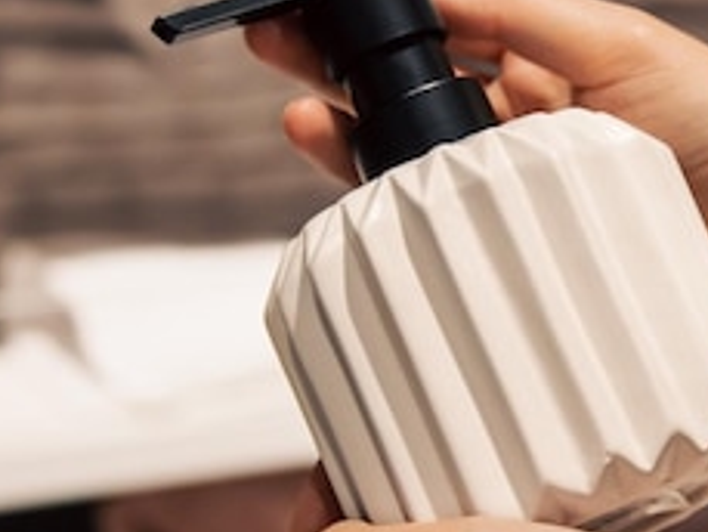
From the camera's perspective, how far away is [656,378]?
54cm

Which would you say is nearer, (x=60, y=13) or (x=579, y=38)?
(x=579, y=38)

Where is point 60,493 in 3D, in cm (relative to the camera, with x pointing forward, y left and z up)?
(101, 12, -9)

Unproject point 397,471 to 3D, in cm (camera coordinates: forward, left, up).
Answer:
(56, -1, -5)

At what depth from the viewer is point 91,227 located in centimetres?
110

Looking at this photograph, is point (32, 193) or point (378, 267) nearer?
point (378, 267)

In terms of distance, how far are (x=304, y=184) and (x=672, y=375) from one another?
604 millimetres

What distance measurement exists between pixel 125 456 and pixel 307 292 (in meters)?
0.47

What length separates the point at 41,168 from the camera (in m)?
1.08

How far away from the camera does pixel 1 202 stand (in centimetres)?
107

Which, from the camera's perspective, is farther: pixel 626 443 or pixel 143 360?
pixel 143 360

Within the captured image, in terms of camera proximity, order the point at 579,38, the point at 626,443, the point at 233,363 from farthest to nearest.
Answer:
the point at 233,363 → the point at 579,38 → the point at 626,443

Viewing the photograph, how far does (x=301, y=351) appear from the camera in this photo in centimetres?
56

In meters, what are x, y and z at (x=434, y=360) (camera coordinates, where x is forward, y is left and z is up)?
(0.54, -0.02, -0.02)

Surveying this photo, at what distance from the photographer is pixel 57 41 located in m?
1.07

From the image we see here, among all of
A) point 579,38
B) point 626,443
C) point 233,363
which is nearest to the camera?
point 626,443

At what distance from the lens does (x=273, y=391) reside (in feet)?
3.40

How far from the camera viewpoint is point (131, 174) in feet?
3.59

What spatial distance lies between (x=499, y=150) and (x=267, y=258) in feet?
1.88

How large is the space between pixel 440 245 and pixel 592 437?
0.05 metres

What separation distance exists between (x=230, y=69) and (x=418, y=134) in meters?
0.54

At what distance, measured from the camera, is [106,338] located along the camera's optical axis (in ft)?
3.41

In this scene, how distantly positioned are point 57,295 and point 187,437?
86mm
